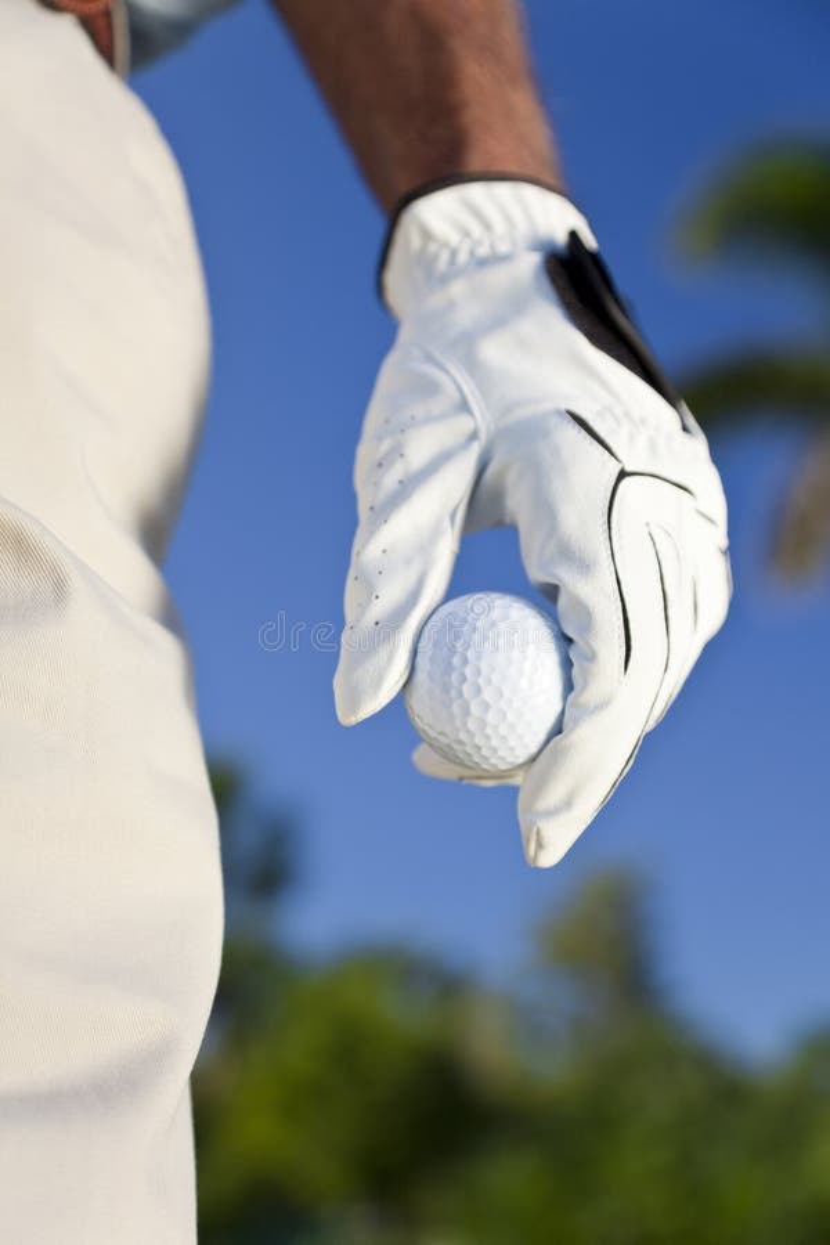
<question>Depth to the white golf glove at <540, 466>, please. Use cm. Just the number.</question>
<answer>59.6</answer>
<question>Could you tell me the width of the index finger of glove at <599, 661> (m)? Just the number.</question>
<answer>0.023</answer>
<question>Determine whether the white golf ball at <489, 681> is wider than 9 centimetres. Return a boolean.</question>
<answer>False</answer>
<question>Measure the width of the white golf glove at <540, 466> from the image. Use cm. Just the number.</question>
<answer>9.0</answer>
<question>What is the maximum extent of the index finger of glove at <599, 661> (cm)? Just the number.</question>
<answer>9.6</answer>
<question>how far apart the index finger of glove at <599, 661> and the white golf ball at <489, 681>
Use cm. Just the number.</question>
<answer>2.8</answer>
